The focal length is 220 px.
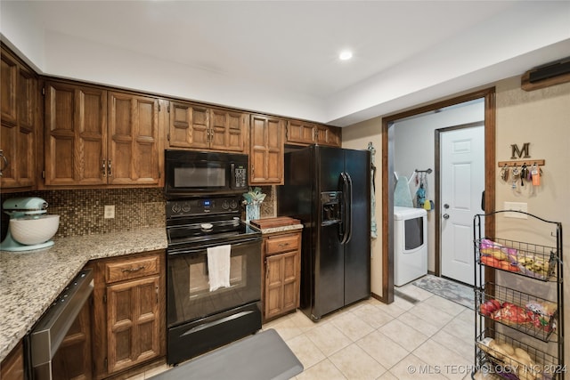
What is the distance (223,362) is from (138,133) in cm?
207

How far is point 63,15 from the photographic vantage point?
58.5 inches

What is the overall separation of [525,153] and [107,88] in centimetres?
331

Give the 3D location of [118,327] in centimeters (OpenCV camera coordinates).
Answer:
(-122, 100, 161)

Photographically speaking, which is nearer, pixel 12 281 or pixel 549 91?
pixel 12 281

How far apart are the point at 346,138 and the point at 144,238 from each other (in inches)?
106

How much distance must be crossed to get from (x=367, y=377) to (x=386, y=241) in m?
1.41

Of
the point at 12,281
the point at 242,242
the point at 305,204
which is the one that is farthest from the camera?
the point at 305,204

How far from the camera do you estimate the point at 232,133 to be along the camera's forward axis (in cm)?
237

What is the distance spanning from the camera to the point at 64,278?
114cm

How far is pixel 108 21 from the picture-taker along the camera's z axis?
5.07ft

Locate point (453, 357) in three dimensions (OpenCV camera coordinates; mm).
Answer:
(1424, 1413, 1864)

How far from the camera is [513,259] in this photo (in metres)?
1.54

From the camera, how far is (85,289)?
1.36 m

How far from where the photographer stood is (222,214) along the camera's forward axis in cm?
250

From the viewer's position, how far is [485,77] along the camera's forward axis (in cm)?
173

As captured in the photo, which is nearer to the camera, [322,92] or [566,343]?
[566,343]

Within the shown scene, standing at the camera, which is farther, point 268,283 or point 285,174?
point 285,174

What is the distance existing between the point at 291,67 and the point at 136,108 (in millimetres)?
1459

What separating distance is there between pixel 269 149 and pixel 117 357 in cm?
222

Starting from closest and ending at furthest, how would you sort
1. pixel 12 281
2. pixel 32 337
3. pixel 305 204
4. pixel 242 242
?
pixel 32 337
pixel 12 281
pixel 242 242
pixel 305 204

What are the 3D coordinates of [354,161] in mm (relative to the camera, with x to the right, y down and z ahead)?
(815, -332, 2576)

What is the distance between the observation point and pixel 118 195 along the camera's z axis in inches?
83.4
